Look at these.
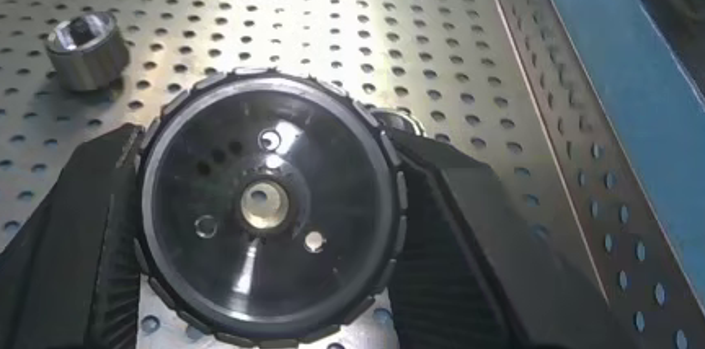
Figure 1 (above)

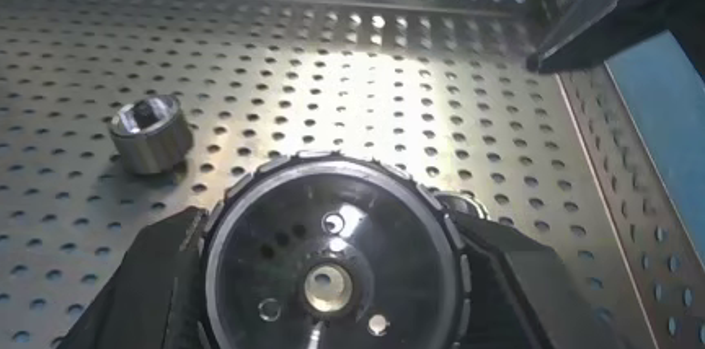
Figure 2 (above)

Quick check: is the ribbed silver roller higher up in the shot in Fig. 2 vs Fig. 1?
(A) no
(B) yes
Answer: (A) no
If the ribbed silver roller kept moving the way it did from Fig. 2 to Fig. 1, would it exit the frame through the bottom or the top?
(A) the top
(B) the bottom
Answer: (A) the top
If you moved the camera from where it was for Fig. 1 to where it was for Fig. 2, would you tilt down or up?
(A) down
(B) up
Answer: (B) up
